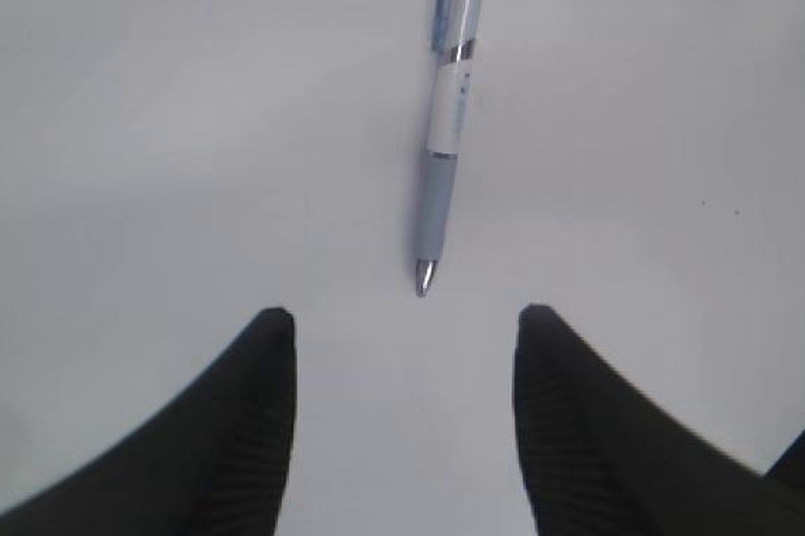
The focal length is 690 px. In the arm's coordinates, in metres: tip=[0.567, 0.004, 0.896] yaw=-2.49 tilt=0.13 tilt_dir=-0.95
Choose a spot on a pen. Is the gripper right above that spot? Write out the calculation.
Pen: pixel (450, 85)
Where the gripper would land: (400, 172)
Offset right in the picture ≈ 0.017 m
Offset up in the picture ≈ 0.032 m
Picture right, in the arm's axes = (cos(yaw), sin(yaw)) = (cos(-2.49), sin(-2.49)) = (-0.795, -0.606)
Picture up, in the arm's axes = (-sin(yaw), cos(yaw)) = (0.606, -0.795)
Move = offset right · picture right + offset up · picture up = 0.017 · (-0.795, -0.606) + 0.032 · (0.606, -0.795) = (0.006, -0.036) m
Target = tip + move = (0.567, 0.004) + (0.006, -0.036) = (0.573, -0.032) m
Distance to move = √(0.006² + (-0.036)²) = 0.036 m
Lined up (within 0.02 m)? 0.036 ≥ 0.02, so no
